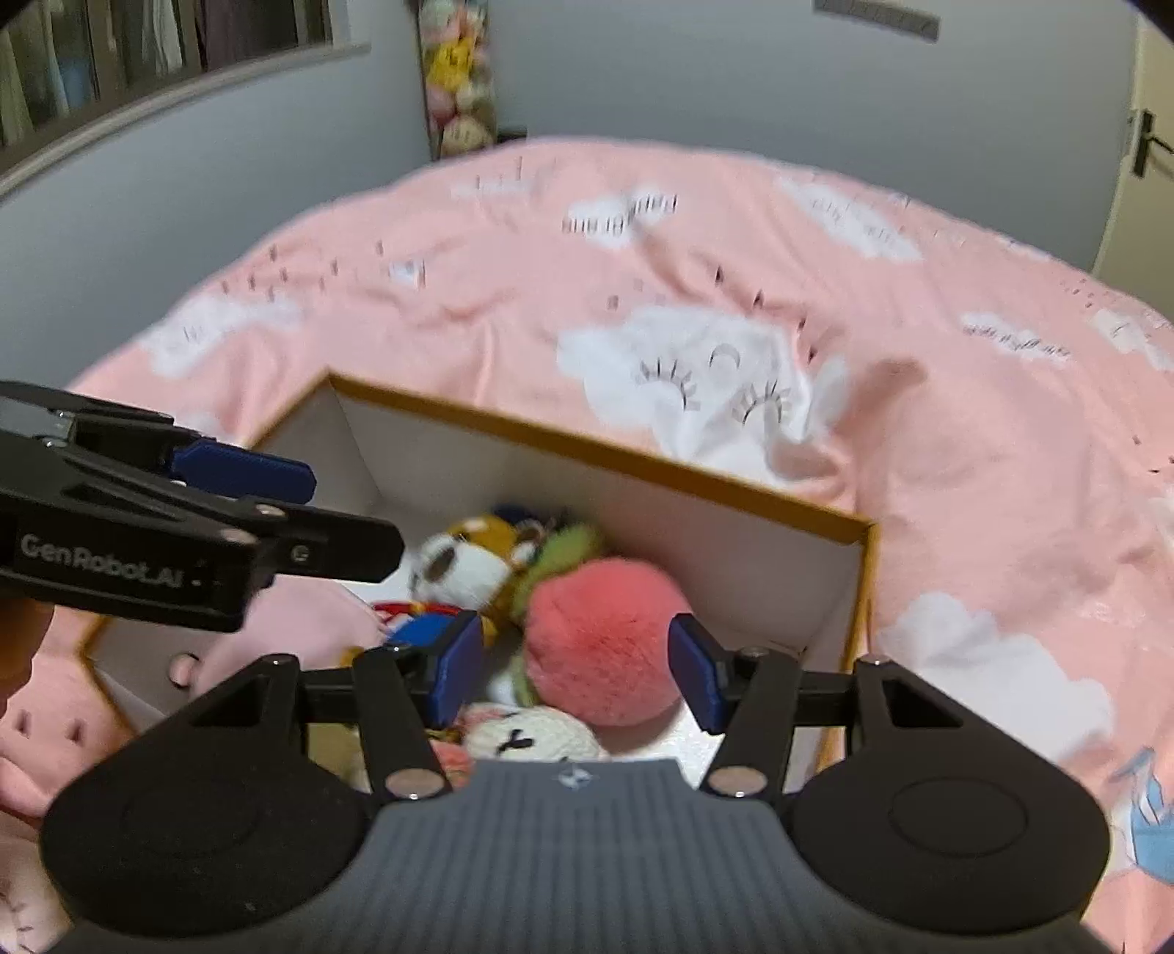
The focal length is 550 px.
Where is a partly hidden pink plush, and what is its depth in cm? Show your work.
Pixel: (596, 624)
Opposite edges: (594, 725), (615, 558)
Span in the image = √((615 - 594)² + (725 - 558)²) = 168 px
Real span ≈ 7.9 cm
Distance = focal length · real span / span in the image = 550 · 7.9 / 168 = 25.9 cm
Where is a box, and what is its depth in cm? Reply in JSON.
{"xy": [768, 568], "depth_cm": 23.9}
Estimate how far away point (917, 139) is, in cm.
128.0
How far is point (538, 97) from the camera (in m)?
1.742
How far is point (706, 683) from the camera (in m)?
0.097
